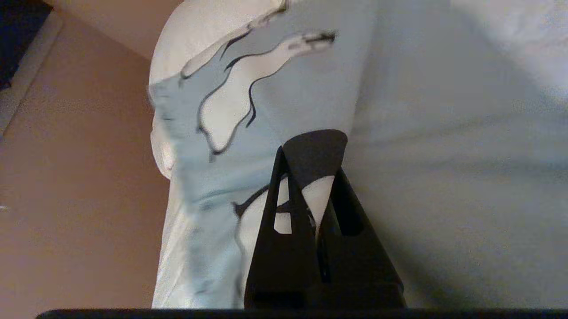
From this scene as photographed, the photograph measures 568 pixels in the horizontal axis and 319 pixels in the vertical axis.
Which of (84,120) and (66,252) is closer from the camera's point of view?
(66,252)

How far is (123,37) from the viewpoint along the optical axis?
2.12 m

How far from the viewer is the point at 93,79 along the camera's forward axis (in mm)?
1880

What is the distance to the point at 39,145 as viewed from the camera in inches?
59.45

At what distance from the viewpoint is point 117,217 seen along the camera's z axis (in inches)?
65.98

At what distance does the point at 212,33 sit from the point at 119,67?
159.7cm

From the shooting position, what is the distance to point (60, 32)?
1816mm

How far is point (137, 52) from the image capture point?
2.24 m

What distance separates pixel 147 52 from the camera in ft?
7.32

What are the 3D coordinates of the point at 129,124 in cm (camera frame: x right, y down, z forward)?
(-106.8, -25.6, 196.6)

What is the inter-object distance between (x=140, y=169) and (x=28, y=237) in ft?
2.24

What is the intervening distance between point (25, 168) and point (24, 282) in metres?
0.55

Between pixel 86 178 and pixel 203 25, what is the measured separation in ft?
4.10

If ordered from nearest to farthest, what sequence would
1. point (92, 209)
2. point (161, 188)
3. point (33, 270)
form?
point (33, 270) → point (92, 209) → point (161, 188)

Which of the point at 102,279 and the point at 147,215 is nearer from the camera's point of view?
the point at 102,279

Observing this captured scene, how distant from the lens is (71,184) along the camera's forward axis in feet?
5.11

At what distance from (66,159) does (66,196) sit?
0.22 m

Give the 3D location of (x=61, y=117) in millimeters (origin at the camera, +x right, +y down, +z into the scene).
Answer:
(-1291, -254, 1644)

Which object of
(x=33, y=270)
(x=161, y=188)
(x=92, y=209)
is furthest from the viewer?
(x=161, y=188)

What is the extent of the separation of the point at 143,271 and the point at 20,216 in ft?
2.16

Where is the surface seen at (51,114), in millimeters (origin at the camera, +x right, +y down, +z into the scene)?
(-1321, -266, 1609)

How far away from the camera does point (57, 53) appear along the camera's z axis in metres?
1.76

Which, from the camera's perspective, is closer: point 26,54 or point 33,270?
point 33,270
